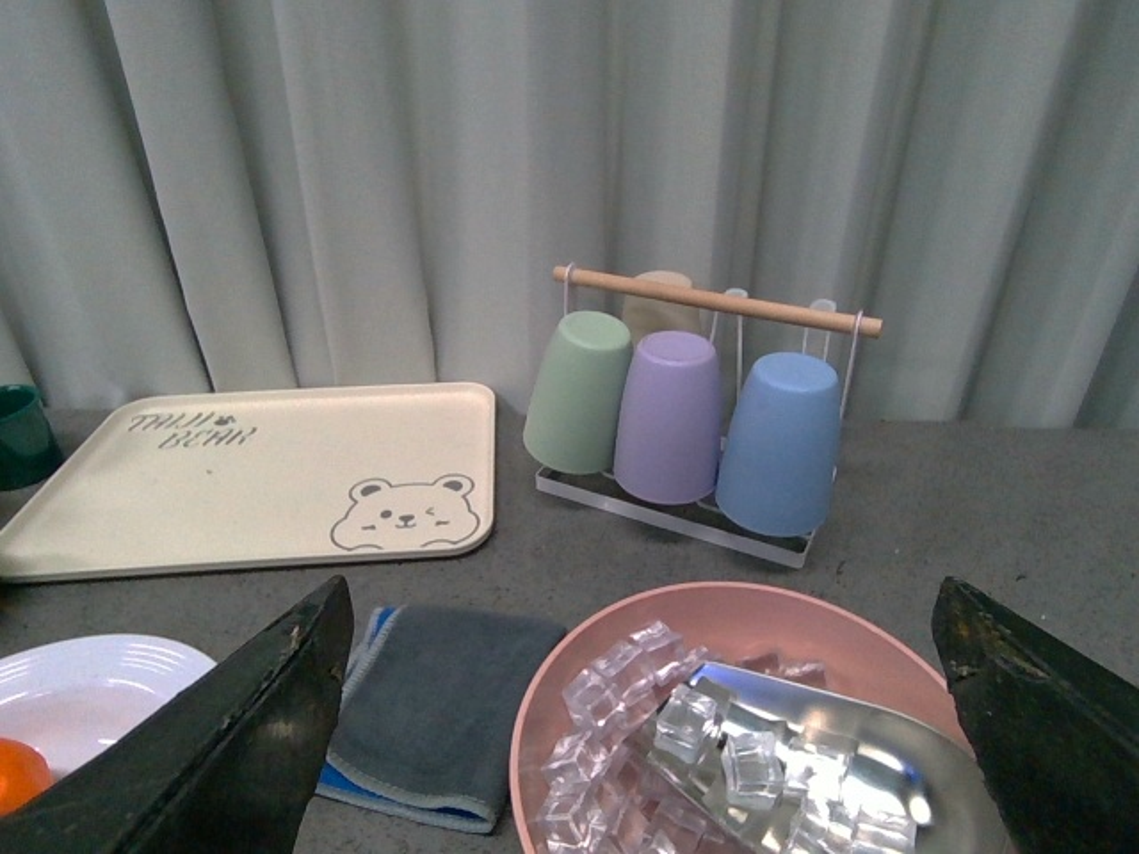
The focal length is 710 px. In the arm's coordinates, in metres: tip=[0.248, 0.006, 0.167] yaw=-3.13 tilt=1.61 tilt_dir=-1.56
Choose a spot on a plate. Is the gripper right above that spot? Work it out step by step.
Plate: pixel (73, 694)
Spot straight below the gripper: below the picture
Error right in the picture: about -0.305 m
Error up in the picture: about 0.211 m
Picture right, in the arm's axes = (cos(yaw), sin(yaw)) = (cos(-3.13), sin(-3.13)) = (-1.000, -0.012)
Picture up, in the arm's axes = (-sin(yaw), cos(yaw)) = (0.012, -1.000)
Move = error right * picture right + error up * picture up = -0.305 * (-1.000, -0.012) + 0.211 * (0.012, -1.000) = (0.308, -0.207) m
New position = tip + move = (0.248, 0.006) + (0.308, -0.207) = (0.556, -0.201) m
Distance to move = sqrt(0.308^2 + (-0.207)^2) = 0.371 m
Lined up (within 0.02 m)? 0.371 >= 0.02, so no
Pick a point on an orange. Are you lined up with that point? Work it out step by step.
Orange: pixel (29, 773)
Spot straight below the gripper: below the picture
Error right in the picture: about -0.280 m
Error up in the picture: about 0.148 m
Picture right, in the arm's axes = (cos(yaw), sin(yaw)) = (cos(-3.13), sin(-3.13)) = (-1.000, -0.012)
Picture up, in the arm's axes = (-sin(yaw), cos(yaw)) = (0.012, -1.000)
Move = error right * picture right + error up * picture up = -0.280 * (-1.000, -0.012) + 0.148 * (0.012, -1.000) = (0.282, -0.145) m
New position = tip + move = (0.248, 0.006) + (0.282, -0.145) = (0.530, -0.139) m
Distance to move = sqrt(0.282^2 + (-0.145)^2) = 0.317 m
Lined up (within 0.02 m)? 0.317 >= 0.02, so no
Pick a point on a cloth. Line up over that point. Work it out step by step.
Cloth: pixel (436, 680)
Spot straight below the gripper: below the picture
Error right in the picture: about -0.096 m
Error up in the picture: about 0.229 m
Picture right, in the arm's axes = (cos(yaw), sin(yaw)) = (cos(-3.13), sin(-3.13)) = (-1.000, -0.012)
Picture up, in the arm's axes = (-sin(yaw), cos(yaw)) = (0.012, -1.000)
Move = error right * picture right + error up * picture up = -0.096 * (-1.000, -0.012) + 0.229 * (0.012, -1.000) = (0.099, -0.228) m
New position = tip + move = (0.248, 0.006) + (0.099, -0.228) = (0.347, -0.222) m
Distance to move = sqrt(0.099^2 + (-0.228)^2) = 0.249 m
Lined up before moving (within 0.02 m)? 0.249 >= 0.02, so no
